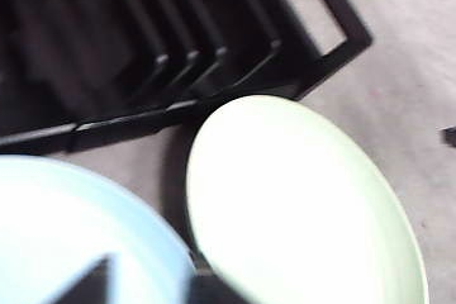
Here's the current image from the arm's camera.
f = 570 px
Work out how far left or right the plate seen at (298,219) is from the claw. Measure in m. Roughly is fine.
0.10m to the right, roughly.

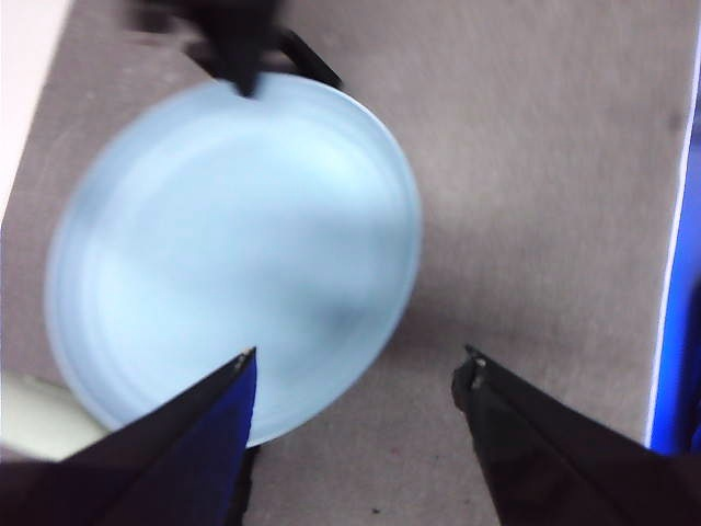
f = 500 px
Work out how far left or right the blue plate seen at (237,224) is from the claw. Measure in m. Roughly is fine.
0.07m to the left, roughly.

